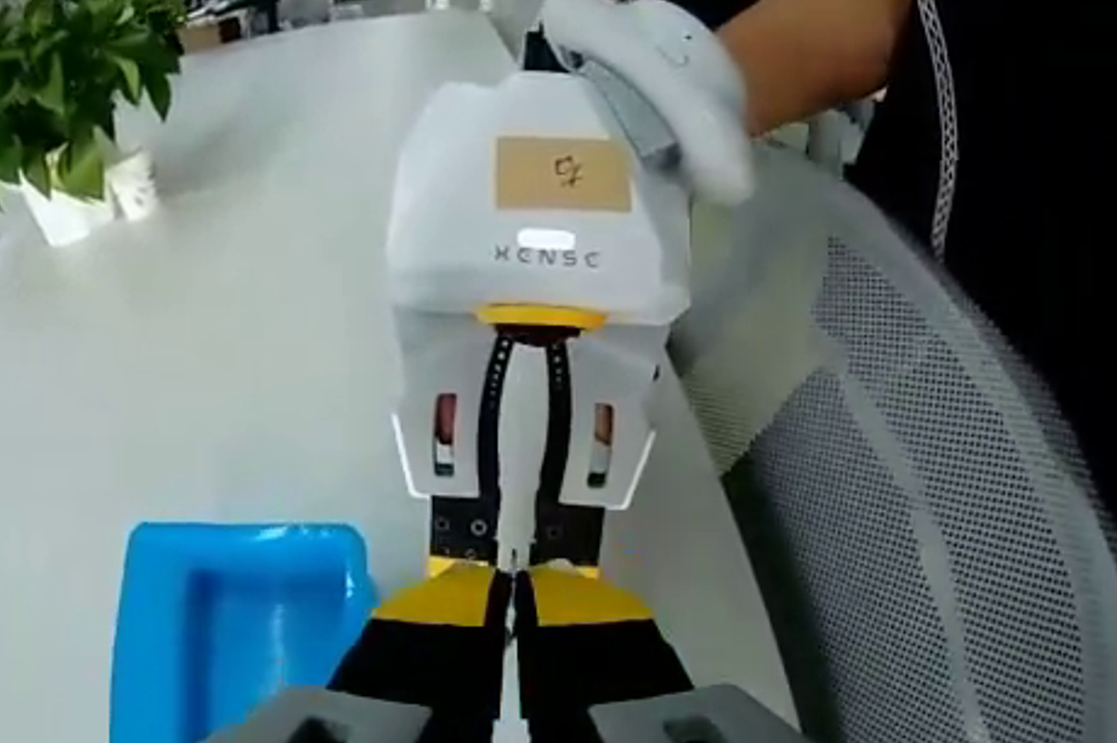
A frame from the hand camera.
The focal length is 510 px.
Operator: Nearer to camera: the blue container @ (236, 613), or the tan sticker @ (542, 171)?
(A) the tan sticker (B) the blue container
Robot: A
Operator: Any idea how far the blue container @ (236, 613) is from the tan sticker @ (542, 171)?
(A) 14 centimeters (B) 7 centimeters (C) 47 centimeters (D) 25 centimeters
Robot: D
